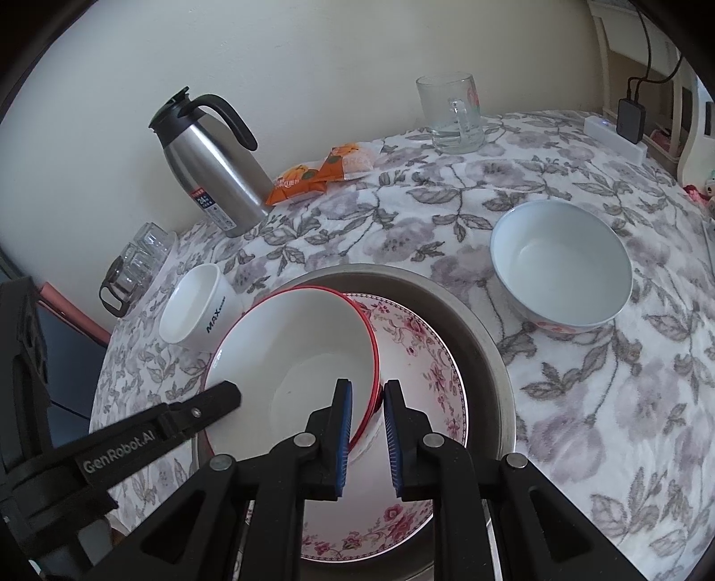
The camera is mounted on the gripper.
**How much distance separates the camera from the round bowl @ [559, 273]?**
17.3 cm

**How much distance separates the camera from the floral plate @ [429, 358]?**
16.2 cm

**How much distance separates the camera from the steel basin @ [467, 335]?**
14.5 cm

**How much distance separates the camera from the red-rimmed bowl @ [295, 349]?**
18.5 cm

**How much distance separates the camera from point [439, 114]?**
28.4 cm

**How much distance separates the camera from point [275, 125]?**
42.0 cm

